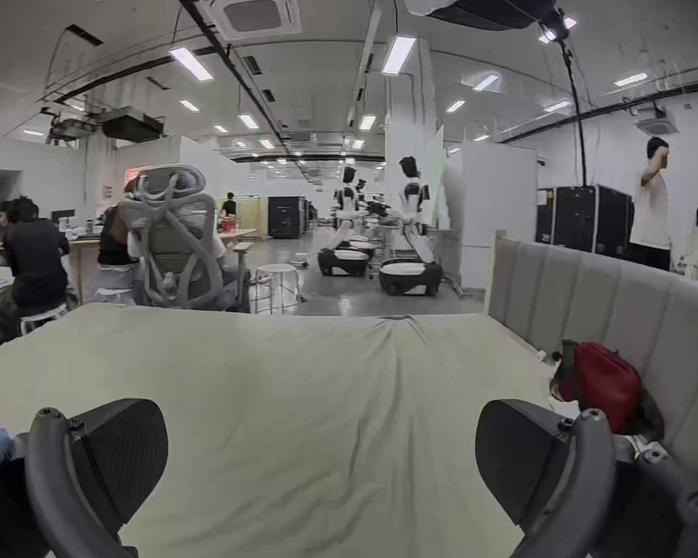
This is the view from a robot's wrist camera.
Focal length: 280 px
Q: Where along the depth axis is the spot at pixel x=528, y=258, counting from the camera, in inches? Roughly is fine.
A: 35
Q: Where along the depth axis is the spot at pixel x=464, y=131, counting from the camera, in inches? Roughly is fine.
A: 240
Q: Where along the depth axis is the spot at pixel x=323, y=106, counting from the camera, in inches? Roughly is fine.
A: 261
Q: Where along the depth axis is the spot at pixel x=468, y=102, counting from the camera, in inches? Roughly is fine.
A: 232
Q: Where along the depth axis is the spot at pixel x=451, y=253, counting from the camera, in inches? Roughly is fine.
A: 131
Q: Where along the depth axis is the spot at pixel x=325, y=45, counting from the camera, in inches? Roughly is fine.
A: 188
